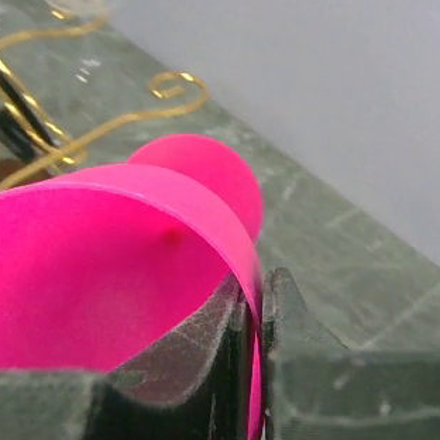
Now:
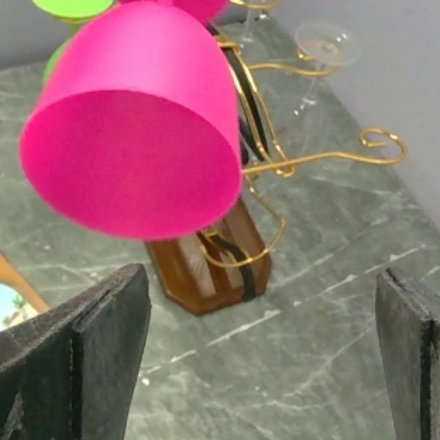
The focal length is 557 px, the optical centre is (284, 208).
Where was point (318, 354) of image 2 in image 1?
hidden
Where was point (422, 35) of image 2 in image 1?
out of view
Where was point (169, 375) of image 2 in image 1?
hidden
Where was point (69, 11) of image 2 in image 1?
out of view
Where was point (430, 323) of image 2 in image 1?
on the gripper
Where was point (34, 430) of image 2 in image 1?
on the gripper
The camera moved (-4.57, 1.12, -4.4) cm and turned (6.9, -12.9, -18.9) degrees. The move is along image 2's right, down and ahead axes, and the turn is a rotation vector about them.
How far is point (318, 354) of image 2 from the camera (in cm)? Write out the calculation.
Match in image 1: hidden, so can't triangulate
Depth ≈ 65.3 cm
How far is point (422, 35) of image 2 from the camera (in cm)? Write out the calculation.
Match in image 1: out of view, so can't triangulate
Depth ≈ 71.0 cm
